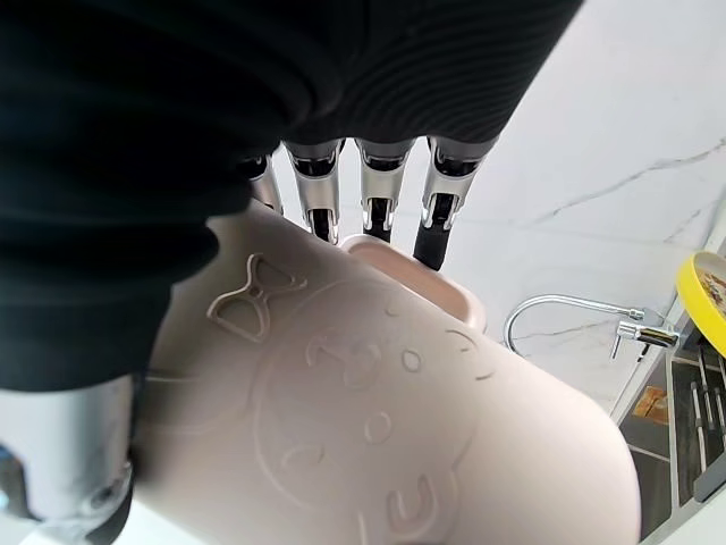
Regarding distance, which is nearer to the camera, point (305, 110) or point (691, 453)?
point (305, 110)

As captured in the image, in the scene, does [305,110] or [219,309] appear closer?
[305,110]

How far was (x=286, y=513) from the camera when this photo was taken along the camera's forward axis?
7.1 centimetres

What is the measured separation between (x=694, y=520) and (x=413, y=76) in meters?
0.60

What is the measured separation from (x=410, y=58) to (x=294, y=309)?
5.8cm

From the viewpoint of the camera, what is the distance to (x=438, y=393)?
0.09 meters

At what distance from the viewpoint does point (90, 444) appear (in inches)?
2.39

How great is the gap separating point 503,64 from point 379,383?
0.225 ft

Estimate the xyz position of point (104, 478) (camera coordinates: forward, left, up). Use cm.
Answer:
(6.4, 4.4, -3.4)

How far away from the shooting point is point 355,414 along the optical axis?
0.08m

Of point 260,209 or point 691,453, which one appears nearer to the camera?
point 260,209

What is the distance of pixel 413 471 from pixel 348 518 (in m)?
0.02

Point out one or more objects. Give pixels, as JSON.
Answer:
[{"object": "mug", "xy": [385, 420]}]

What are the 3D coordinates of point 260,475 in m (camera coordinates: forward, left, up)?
(0.073, 0.018, -0.038)

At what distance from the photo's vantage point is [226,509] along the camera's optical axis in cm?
7.1

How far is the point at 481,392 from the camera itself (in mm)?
88

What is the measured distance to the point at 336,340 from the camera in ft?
0.29

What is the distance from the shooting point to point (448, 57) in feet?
0.20
